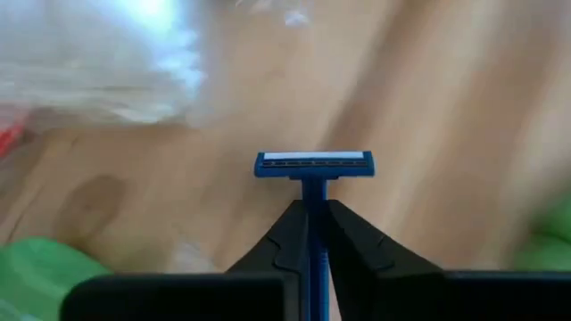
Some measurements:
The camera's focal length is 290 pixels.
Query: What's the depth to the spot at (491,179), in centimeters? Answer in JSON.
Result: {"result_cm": 14}
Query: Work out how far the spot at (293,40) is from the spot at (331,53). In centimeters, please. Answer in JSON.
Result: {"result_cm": 2}
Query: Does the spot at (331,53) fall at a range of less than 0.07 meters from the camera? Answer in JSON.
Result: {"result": false}
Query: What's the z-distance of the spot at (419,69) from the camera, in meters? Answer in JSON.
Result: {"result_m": 0.13}
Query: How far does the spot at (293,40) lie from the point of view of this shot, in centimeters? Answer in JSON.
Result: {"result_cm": 12}
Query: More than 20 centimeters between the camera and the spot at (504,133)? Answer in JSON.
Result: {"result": false}
